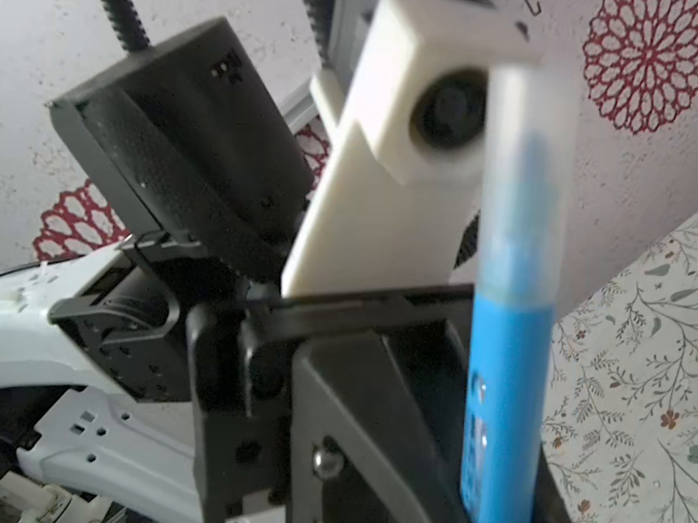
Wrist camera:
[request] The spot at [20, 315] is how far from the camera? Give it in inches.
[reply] 12.3 inches
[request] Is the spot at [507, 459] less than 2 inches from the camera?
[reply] No
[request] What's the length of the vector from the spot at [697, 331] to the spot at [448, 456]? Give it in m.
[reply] 0.475 meters
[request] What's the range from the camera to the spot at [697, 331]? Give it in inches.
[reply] 18.4 inches
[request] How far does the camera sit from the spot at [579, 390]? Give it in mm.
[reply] 532 millimeters
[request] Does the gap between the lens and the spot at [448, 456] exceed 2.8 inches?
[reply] Yes
